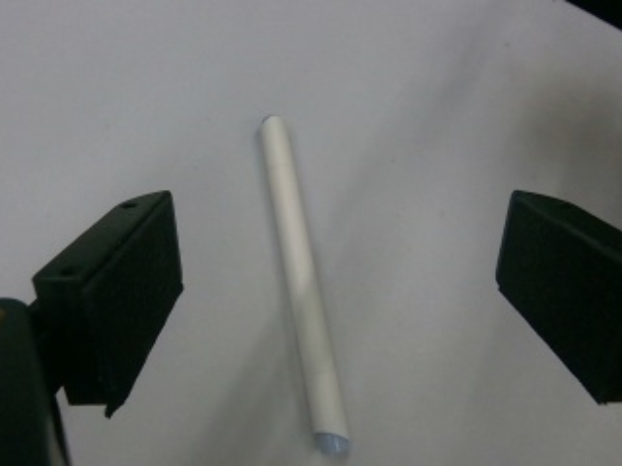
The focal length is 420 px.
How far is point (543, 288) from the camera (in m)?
0.091
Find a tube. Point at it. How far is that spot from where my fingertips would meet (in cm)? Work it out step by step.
Where the fingertips would meet: pixel (346, 240), depth: about 11.2 cm
Tube: pixel (302, 282), depth: about 18.5 cm
Ahead = object depth - fingertip depth = 18.5 - 11.2 = 7.3 cm
Right of the fingertips: about -1.3 cm
Down from the fingertips: about 2.0 cm
Distance = sqrt(ahead^2 + right^2 + down^2) = sqrt(7.3^2 + (-1.3)^2 + 2.0^2) = 7.7 cm
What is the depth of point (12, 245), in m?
0.179
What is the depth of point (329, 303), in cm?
18.6
